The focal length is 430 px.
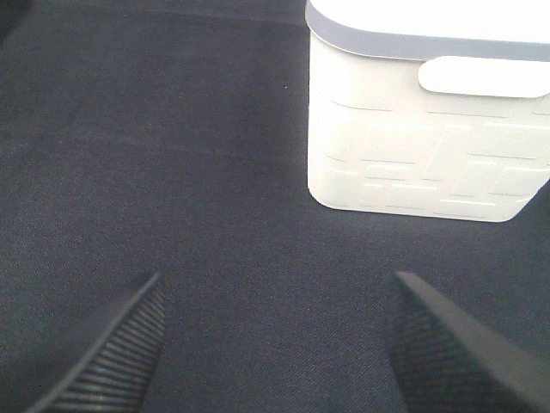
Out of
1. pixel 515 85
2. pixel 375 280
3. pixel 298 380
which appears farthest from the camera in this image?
pixel 375 280

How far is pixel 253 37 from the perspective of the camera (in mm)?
660

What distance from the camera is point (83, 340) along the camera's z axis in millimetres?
83

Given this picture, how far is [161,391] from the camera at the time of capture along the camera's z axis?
0.335 metres

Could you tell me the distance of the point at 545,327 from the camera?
0.378 m

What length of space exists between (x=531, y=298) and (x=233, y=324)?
0.890 ft

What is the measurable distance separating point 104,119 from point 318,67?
12.52 inches

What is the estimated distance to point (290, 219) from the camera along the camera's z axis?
44.3cm

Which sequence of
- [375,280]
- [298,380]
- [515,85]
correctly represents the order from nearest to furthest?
[515,85], [298,380], [375,280]

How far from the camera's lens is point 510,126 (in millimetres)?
332

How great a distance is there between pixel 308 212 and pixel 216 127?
16.6 cm

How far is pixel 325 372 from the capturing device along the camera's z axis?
0.347 m

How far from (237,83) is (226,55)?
0.226 ft

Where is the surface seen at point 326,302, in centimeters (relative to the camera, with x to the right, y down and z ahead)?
(4.6, 9.9, 38.6)

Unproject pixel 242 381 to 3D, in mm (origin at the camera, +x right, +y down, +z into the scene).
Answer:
(-26, 149, 341)

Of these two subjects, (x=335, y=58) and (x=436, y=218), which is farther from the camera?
(x=436, y=218)

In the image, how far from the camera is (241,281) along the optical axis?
1.300ft

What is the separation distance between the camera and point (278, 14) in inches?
27.77

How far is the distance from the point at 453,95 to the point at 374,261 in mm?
174

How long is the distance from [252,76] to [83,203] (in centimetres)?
28.2

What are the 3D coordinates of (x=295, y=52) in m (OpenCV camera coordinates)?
(0.030, -0.207, 0.638)

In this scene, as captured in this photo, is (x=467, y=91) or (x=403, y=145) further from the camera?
(x=403, y=145)
